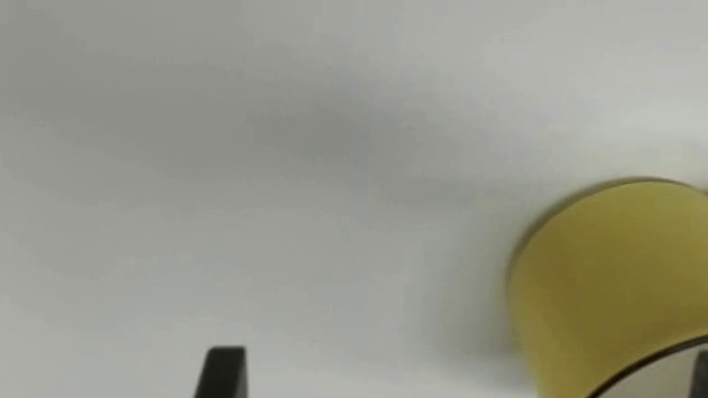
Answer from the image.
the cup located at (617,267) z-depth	25.4 centimetres
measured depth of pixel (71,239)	28.7 centimetres
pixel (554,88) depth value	27.3 centimetres
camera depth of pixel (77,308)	30.5 centimetres
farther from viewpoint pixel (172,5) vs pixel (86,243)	pixel (86,243)
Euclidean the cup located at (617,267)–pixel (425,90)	8.1 centimetres
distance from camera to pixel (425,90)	26.9 centimetres
